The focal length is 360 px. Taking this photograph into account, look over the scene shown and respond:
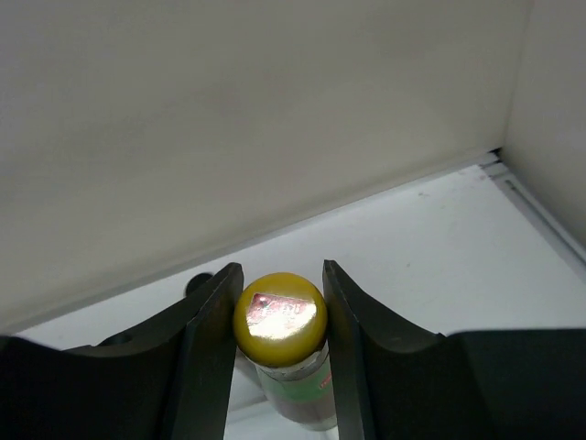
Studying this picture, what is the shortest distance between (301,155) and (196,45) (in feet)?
0.714

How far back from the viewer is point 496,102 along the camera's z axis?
1.839 feet

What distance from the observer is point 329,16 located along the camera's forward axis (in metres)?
0.409

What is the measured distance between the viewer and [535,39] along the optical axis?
18.51 inches

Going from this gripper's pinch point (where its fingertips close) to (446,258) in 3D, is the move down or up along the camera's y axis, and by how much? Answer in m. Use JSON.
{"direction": "down", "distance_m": 0.033}

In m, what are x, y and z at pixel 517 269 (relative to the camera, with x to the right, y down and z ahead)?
(0.305, 0.063, 0.488)

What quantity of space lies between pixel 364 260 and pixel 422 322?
12.6 cm

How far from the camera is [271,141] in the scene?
522 millimetres

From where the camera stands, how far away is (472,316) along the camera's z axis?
466mm

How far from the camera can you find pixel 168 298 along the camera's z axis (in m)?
0.623

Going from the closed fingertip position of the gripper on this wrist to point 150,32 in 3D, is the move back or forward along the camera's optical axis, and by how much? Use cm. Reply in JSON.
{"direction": "forward", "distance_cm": 23.1}

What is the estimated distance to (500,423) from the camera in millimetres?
29

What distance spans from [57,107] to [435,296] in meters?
0.533

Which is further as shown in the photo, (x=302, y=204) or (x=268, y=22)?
(x=302, y=204)

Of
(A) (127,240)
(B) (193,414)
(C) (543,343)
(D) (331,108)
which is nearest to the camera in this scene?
(C) (543,343)

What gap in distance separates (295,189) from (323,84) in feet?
0.617

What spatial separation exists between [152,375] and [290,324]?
6.0 cm

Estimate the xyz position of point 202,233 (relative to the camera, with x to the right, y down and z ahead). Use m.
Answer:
(-0.162, 0.018, 0.636)

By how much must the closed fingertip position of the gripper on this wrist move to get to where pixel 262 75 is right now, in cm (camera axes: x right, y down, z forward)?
(-3.5, -20.2, 29.5)

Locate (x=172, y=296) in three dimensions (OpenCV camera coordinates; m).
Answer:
(-0.211, 0.127, 0.621)

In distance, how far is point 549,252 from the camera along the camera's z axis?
1.604 feet

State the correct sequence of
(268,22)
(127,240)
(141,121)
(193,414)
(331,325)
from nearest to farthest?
(193,414) < (331,325) < (268,22) < (141,121) < (127,240)

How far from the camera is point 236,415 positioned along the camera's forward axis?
0.458 m

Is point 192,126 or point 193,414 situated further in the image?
point 192,126

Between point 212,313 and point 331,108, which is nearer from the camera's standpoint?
point 212,313

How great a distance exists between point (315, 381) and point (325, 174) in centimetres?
47.6

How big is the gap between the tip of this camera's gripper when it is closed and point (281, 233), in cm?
49.4
